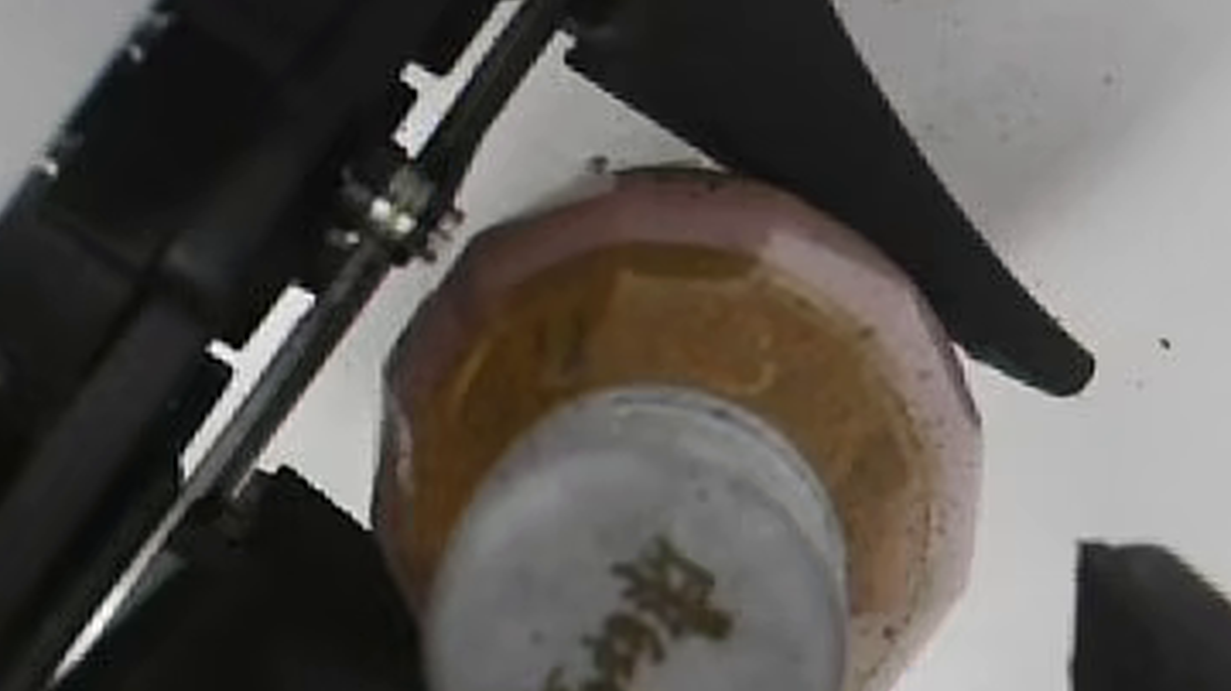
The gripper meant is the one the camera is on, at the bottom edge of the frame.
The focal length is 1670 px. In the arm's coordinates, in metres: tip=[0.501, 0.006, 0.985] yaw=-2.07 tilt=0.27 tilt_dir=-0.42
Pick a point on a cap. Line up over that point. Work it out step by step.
Cap: at (634, 627)
Going straight down, the gripper lands at: (679, 683)
Error right in the image ≈ -0.003 m
Error up in the image ≈ 0.009 m
Image right, in the arm's axes = (cos(yaw), sin(yaw)) = (cos(-2.07), sin(-2.07)) = (-0.479, -0.878)
Image up, in the arm's axes = (-sin(yaw), cos(yaw)) = (0.878, -0.479)
Move = error right · image right + error up · image up = -0.003 · (-0.479, -0.878) + 0.009 · (0.878, -0.479) = (0.009, -0.002) m
New position = tip + move = (0.501, 0.006) + (0.009, -0.002) = (0.510, 0.004) m
Length of the move = √(0.009² + (-0.002)²) = 0.009 m
Already lined up (within 0.02 m)? 0.009 < 0.02, so yes
